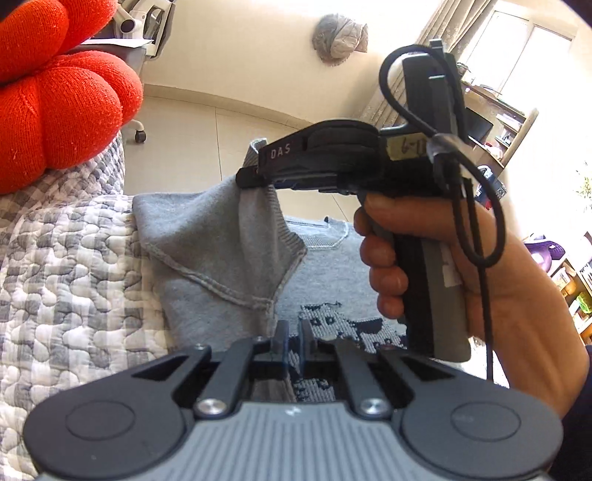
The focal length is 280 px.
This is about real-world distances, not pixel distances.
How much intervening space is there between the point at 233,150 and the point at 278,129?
67.6 centimetres

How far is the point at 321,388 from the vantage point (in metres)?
0.196

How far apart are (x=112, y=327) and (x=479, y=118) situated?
2.616 metres

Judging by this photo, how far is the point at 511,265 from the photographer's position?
0.113 m

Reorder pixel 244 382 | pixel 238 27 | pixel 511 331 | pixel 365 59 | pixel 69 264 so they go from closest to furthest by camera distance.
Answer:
pixel 244 382 < pixel 511 331 < pixel 69 264 < pixel 238 27 < pixel 365 59

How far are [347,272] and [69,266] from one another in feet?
0.935

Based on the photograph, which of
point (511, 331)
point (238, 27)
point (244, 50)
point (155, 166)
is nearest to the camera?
point (511, 331)

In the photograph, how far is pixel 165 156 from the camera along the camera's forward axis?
1.081 meters

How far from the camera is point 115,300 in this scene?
0.183 metres

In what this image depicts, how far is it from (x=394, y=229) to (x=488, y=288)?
0.202 feet

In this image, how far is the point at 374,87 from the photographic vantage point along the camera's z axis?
1878 millimetres

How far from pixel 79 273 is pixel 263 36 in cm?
205.5

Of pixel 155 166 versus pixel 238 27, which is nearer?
pixel 155 166

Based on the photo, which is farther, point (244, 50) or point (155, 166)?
point (244, 50)

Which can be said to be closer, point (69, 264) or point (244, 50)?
point (69, 264)

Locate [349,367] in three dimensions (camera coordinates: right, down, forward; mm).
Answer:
(18, 33, 79)

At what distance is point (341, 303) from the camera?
0.893ft

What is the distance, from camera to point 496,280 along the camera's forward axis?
11.9 centimetres

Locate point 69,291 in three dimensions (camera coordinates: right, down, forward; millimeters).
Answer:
(-173, 24, 163)

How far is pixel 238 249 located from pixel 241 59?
78.63 inches

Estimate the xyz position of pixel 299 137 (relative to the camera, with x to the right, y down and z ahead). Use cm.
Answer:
(0.4, -6.9, 14.4)

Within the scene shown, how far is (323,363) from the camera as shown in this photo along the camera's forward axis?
94 millimetres

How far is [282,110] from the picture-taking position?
1953 millimetres
